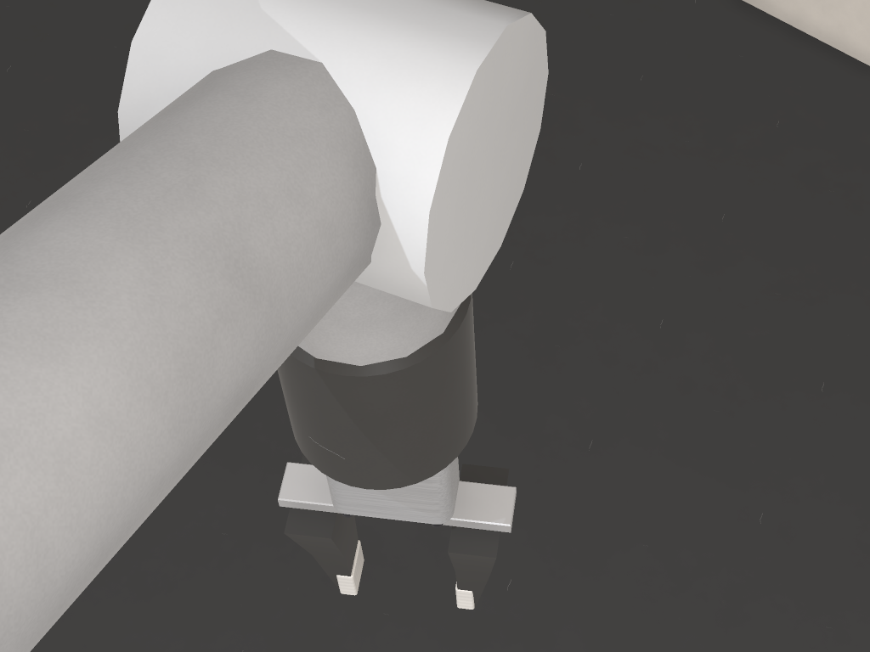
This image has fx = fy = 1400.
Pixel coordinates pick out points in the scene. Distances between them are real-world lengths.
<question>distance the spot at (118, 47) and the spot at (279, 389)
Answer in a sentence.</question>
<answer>In the real scene, the spot at (118, 47) and the spot at (279, 389) are separated by 86.2 cm, point to point.</answer>
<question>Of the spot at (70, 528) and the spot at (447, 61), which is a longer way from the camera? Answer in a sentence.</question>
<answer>Of the spot at (70, 528) and the spot at (447, 61), the more remote from the camera is the spot at (447, 61).</answer>
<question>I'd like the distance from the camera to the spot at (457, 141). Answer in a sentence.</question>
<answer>The photo places the spot at (457, 141) at a depth of 32.9 cm.</answer>
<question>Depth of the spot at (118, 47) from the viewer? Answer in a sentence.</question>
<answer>Measured from the camera, the spot at (118, 47) is 256.7 cm away.</answer>
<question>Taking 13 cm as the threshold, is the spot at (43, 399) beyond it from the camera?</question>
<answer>yep</answer>
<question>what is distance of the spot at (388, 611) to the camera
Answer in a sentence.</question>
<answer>By my estimate, the spot at (388, 611) is 182.4 cm from the camera.</answer>
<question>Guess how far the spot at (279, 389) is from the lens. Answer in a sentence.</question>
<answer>The spot at (279, 389) has a depth from the camera of 205.9 cm.</answer>
